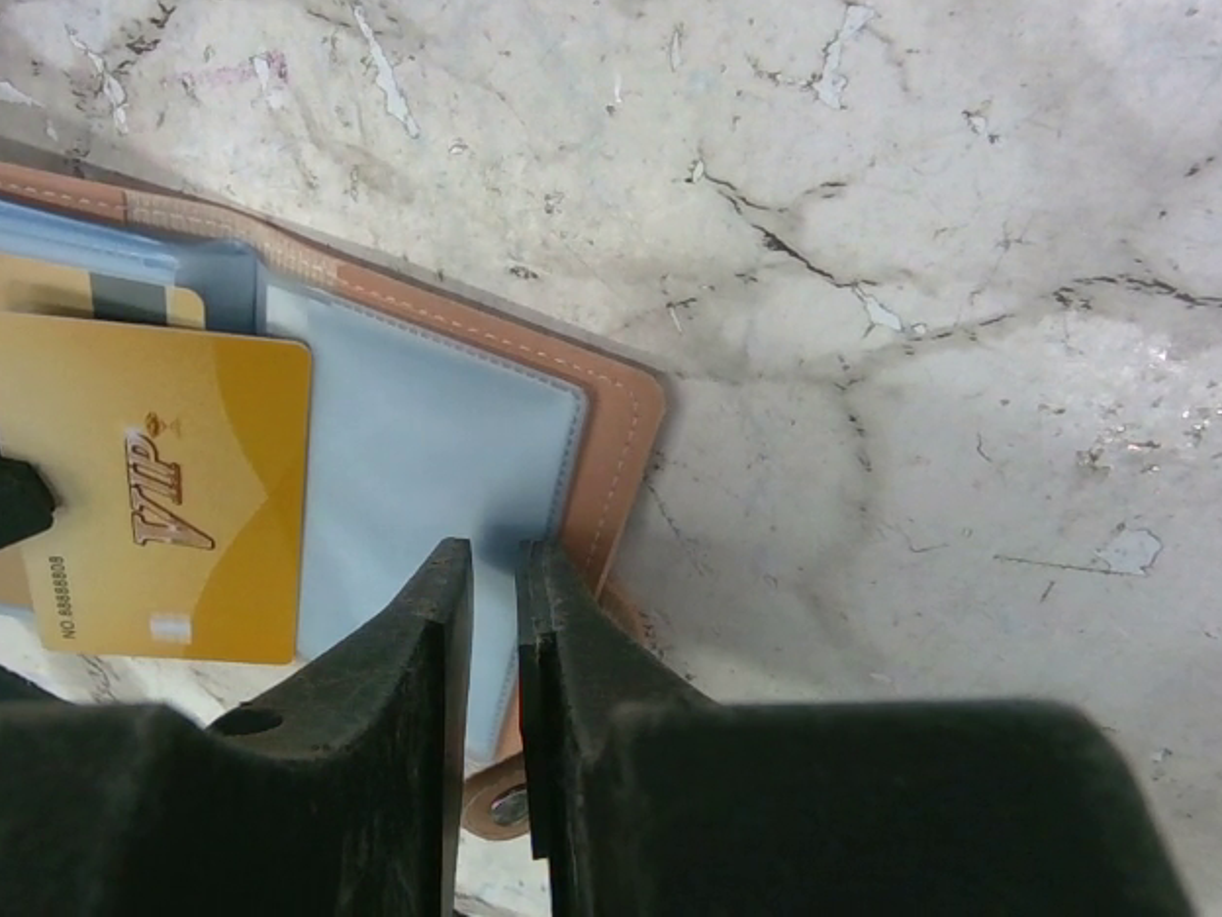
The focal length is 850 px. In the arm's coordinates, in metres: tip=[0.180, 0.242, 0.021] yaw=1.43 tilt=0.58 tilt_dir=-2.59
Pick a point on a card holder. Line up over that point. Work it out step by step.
Card holder: pixel (631, 408)
Going straight down, the gripper lands at: (521, 529)
Gap right in the image ≈ 0.021 m
Gap up in the image ≈ 0.028 m
Image right, in the arm's axes = (cos(yaw), sin(yaw)) = (cos(1.43), sin(1.43)) = (0.140, 0.990)
Image up, in the arm's axes = (-sin(yaw), cos(yaw)) = (-0.990, 0.140)
Move = gap right * image right + gap up * image up = 0.021 * (0.140, 0.990) + 0.028 * (-0.990, 0.140) = (-0.025, 0.025) m
New position = tip + move = (0.180, 0.242) + (-0.025, 0.025) = (0.155, 0.267) m
Distance to move = sqrt((-0.025)^2 + 0.025^2) = 0.035 m
Lined up before moving (within 0.02 m)? 0.035 >= 0.02, so no
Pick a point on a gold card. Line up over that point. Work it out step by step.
Gold card: pixel (151, 506)
Going straight down, the gripper lands at: (521, 529)
Gap right in the image ≈ -0.070 m
Gap up in the image ≈ 0.000 m
Image right, in the arm's axes = (cos(yaw), sin(yaw)) = (cos(1.43), sin(1.43)) = (0.140, 0.990)
Image up, in the arm's axes = (-sin(yaw), cos(yaw)) = (-0.990, 0.140)
Move = gap right * image right + gap up * image up = -0.070 * (0.140, 0.990) + 0.000 * (-0.990, 0.140) = (-0.010, -0.069) m
New position = tip + move = (0.180, 0.242) + (-0.010, -0.069) = (0.170, 0.173) m
Distance to move = sqrt((-0.010)^2 + (-0.069)^2) = 0.070 m
Lined up before moving (within 0.02 m)? 0.070 >= 0.02, so no
